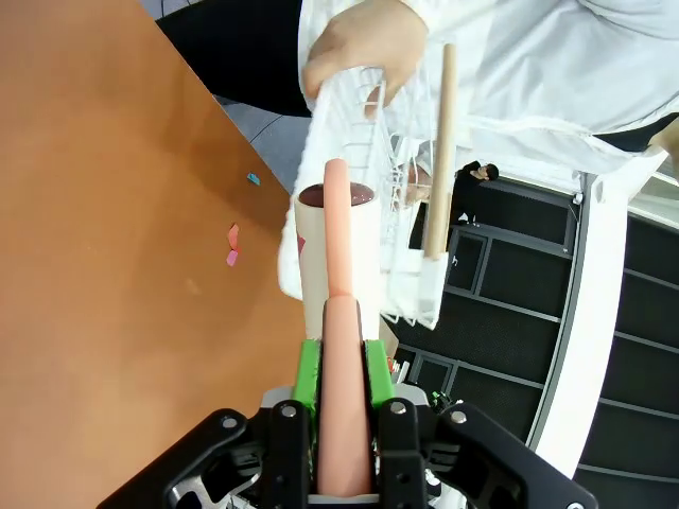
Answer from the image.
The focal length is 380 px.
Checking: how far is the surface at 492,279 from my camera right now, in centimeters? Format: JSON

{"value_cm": 475.8}

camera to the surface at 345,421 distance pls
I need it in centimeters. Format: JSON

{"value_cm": 10.9}

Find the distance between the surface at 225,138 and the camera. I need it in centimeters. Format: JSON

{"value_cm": 46.8}

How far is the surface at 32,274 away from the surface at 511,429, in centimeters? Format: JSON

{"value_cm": 503.4}

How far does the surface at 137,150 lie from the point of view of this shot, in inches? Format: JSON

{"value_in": 13.5}

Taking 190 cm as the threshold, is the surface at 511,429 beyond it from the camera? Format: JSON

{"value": true}

